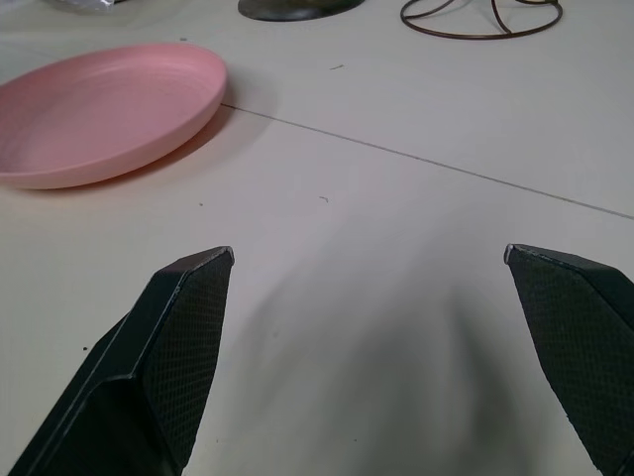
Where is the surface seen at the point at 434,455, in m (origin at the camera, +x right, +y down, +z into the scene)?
(0.039, 0.070, 0.124)

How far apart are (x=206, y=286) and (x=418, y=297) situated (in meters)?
0.110

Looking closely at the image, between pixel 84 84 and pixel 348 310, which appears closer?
pixel 348 310

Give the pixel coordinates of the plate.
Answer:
(99, 98)

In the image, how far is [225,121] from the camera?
29.5cm

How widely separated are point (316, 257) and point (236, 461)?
0.095 m

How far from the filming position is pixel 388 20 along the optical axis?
0.423 m

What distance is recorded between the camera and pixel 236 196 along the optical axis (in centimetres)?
23.0

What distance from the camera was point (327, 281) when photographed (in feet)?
0.586

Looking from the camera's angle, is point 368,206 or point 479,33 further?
point 479,33

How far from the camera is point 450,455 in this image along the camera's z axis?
0.123 m

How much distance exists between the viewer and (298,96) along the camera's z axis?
0.316 meters

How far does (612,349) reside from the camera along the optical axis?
0.065 m

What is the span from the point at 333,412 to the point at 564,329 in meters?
0.083

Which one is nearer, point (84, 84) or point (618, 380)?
point (618, 380)

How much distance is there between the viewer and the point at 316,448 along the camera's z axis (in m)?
0.126

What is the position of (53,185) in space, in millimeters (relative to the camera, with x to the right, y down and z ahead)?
(-150, -30, 226)

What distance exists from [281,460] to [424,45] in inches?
14.42
